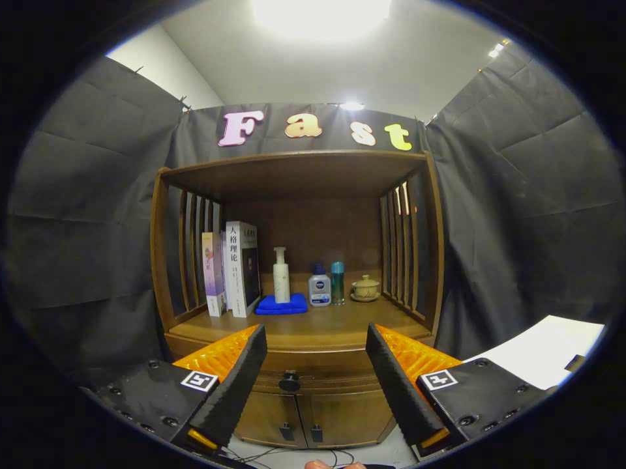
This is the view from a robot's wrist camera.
Operator: Out of the spot at (x=157, y=146) and the small white bottle located at (x=319, y=286), which is closer in?
Robot: small white bottle located at (x=319, y=286)
Operator: Out of the cabinet located at (x=297, y=365) and the little lidded cup located at (x=366, y=288), which is closer in?
Robot: cabinet
Operator: Out of the folded blue cloth located at (x=292, y=307) and the wooden tabletop located at (x=341, y=326), which is closer in?
Robot: wooden tabletop
Operator: Out of the spot at (x=218, y=113) and the white pump bottle located at (x=281, y=277), which is closer in?
Robot: white pump bottle located at (x=281, y=277)
